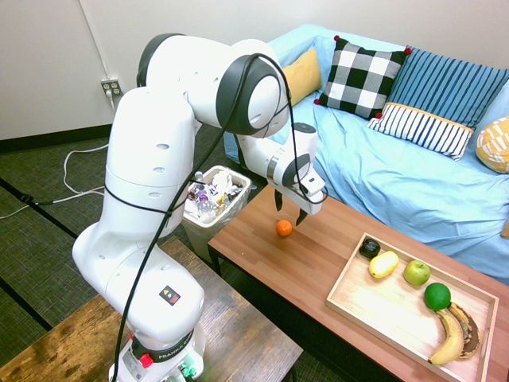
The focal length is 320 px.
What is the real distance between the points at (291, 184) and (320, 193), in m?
0.140
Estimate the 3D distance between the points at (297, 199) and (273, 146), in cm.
21.7
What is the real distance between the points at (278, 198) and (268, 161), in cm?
27.1
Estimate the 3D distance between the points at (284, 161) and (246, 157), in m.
0.104
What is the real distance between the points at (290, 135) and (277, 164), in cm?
8.9
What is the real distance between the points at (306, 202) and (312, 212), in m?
0.034
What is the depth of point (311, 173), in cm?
90.3
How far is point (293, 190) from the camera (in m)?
0.953
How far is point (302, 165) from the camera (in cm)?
78.3
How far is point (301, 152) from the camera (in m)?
0.798
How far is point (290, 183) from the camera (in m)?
0.799
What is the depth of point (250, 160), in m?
0.819
